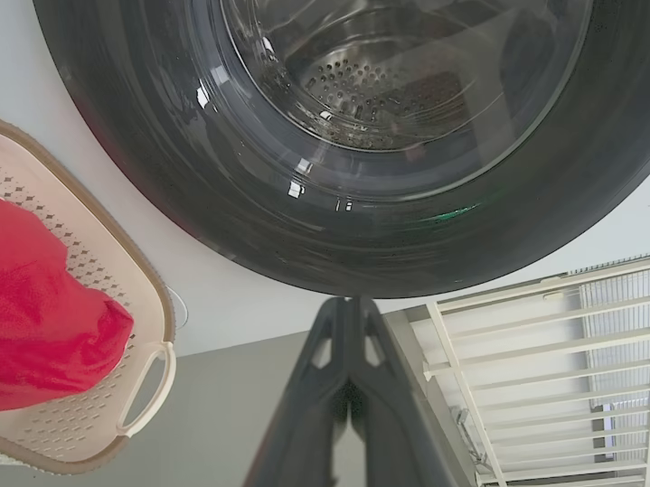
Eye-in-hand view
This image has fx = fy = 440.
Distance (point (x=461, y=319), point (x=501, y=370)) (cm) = 33.3
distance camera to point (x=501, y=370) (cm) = 179.3
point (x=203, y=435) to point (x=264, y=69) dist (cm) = 60.8
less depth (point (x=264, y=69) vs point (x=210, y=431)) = point (x=264, y=69)
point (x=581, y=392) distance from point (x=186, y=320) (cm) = 185.2
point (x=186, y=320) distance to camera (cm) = 53.1
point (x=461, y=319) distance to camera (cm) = 169.4
